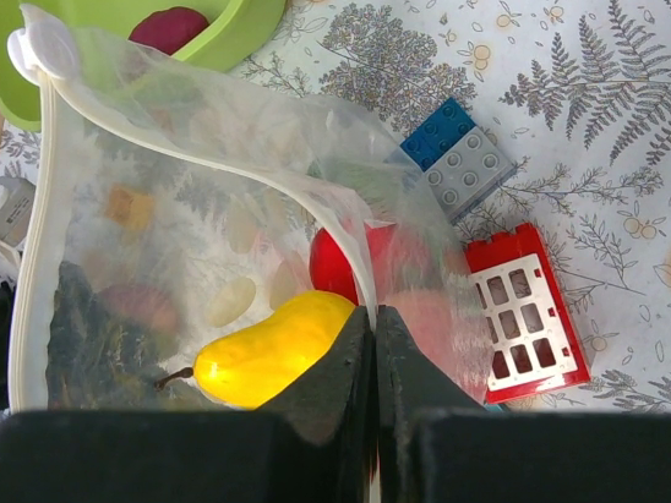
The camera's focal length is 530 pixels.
Q1. What distance separates the surface at (52, 11) from the camera? In inches, please.
A1. Approximately 20.2 inches.

Q2. How far does the camera sit from the surface at (457, 44)? In inches, please.
A2. Approximately 14.1 inches.

Q3. Is the surface at (119, 0) less than 8 inches from the camera?
A3. No.

Q4. Is the distance from the camera to the surface at (378, 81) greater than the distance to the surface at (290, 301)?
A4. Yes.

Q5. I'd like the distance from the camera to the surface at (496, 309). In inches, please.
A5. Approximately 12.5 inches.

Q6. Give me the direct distance from the surface at (290, 301) to the surface at (496, 309). In inches, please.
A6. Approximately 5.2 inches.

Q7. Depth reading at the surface at (569, 29)? In inches, please.
A7. Approximately 12.8 inches.

